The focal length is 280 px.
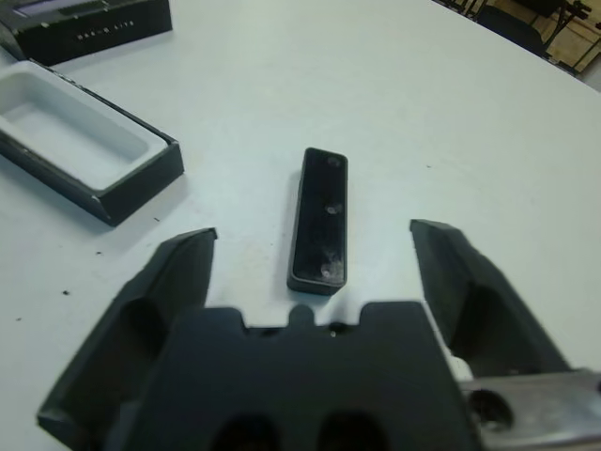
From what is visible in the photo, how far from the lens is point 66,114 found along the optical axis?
0.147 meters

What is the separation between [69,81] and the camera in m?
0.142

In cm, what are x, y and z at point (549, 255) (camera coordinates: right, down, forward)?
(16.6, 1.0, 19.1)

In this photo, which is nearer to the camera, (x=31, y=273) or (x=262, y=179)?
(x=31, y=273)

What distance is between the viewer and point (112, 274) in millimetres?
118

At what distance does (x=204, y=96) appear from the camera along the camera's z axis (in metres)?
0.195

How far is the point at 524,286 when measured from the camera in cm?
16.9

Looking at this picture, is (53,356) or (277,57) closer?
(53,356)

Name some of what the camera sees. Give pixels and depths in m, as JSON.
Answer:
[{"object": "lid", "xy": [89, 22], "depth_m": 0.179}]

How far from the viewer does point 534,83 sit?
0.365 metres

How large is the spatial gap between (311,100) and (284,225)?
129mm

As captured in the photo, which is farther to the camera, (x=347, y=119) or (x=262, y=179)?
(x=347, y=119)

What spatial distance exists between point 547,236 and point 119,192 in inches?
10.59

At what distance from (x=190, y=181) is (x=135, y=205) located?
3.0cm

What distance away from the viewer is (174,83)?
19.5cm

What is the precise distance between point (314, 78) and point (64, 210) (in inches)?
8.25

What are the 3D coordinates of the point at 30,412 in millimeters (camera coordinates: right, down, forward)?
(-93, 57, 88)

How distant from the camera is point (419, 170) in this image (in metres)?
0.208
